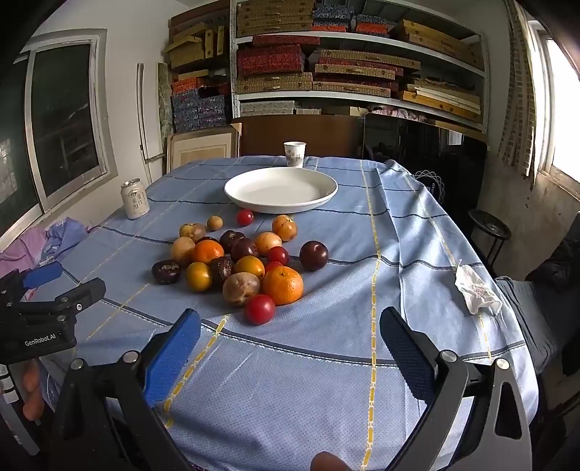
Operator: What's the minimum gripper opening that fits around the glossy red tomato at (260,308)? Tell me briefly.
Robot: It's about 31 millimetres across.
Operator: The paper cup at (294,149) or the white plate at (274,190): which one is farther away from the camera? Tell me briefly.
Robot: The paper cup.
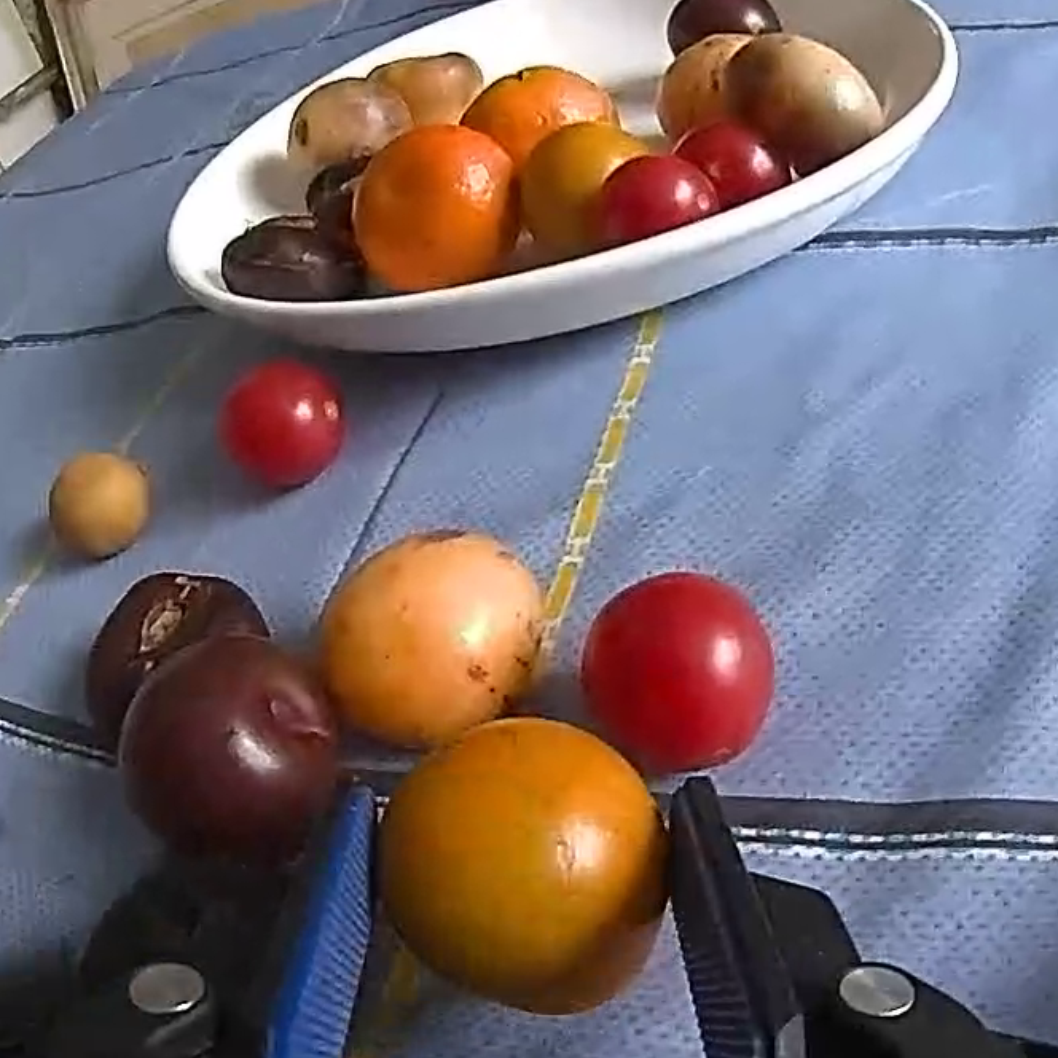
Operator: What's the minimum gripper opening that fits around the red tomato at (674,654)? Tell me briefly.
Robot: It's about 29 millimetres across.
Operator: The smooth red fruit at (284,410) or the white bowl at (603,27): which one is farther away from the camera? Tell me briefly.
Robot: The white bowl.
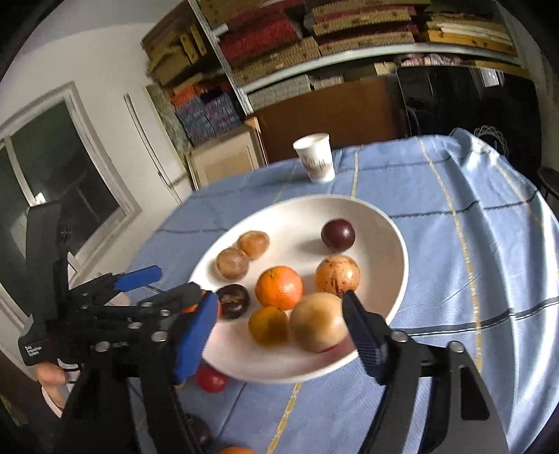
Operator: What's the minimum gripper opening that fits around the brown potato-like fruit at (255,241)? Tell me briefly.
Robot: It's about 37 millimetres across.
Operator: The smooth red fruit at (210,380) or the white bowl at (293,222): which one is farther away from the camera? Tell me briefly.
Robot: The white bowl.
